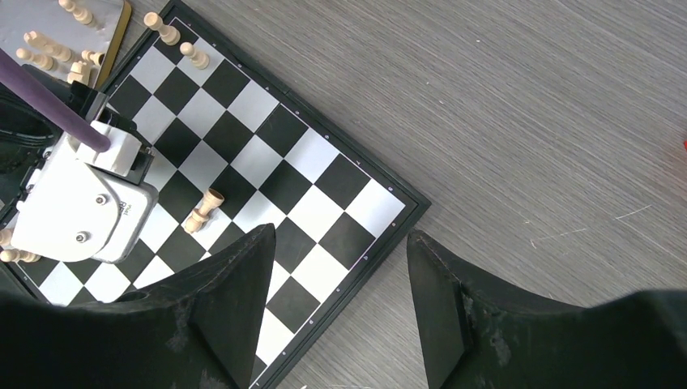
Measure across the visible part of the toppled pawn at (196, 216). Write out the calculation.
Actual size ≈ 4.5 cm
Endpoints: (185, 231), (218, 192)
Size in the image = √((218 − 185)² + (231 − 192)²) = 51 px
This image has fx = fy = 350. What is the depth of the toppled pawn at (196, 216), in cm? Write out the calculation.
Depth = focal length × actual size ÷ size in the image = 350 × 4.5 ÷ 51 = 30.9 cm
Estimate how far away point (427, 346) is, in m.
0.110
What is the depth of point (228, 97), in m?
0.321
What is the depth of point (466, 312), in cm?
7.5
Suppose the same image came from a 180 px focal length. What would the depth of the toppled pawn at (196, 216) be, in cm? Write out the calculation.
Depth = focal length × actual size ÷ size in the image = 180 × 4.5 ÷ 51 = 15.9 cm
